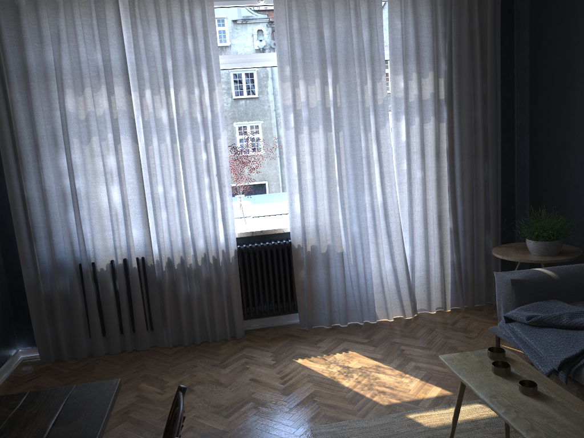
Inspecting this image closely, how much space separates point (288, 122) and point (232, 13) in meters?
1.04

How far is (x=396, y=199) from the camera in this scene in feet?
13.5

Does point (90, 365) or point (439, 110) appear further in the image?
point (439, 110)

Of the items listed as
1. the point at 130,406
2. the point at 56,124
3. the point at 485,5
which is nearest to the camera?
the point at 130,406

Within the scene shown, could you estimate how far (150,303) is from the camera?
13.0 ft

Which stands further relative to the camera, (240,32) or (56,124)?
(240,32)

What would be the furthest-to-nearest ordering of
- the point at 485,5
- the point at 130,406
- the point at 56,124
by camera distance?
1. the point at 485,5
2. the point at 56,124
3. the point at 130,406

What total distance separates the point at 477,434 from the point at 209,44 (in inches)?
120

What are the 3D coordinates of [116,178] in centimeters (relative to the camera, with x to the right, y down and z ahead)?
(-132, -37, 381)

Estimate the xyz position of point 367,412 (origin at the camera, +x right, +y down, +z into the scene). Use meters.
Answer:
(0.42, 1.04, 2.83)

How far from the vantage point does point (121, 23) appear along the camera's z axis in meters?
3.62

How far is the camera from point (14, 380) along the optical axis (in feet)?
11.9

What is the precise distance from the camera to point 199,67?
369 cm

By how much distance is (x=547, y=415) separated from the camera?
1.71 metres

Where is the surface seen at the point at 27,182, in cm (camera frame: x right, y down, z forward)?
(-194, -32, 370)

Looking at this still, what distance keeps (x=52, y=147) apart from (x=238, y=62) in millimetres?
1573

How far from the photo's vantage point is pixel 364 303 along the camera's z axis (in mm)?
4206

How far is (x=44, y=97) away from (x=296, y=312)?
2.54m

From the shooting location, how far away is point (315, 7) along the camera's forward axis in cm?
380

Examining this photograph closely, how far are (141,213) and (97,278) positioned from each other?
60 cm

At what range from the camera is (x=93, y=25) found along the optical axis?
3.61 meters

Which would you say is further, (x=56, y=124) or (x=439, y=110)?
(x=439, y=110)

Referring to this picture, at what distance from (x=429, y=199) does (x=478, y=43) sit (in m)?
1.28
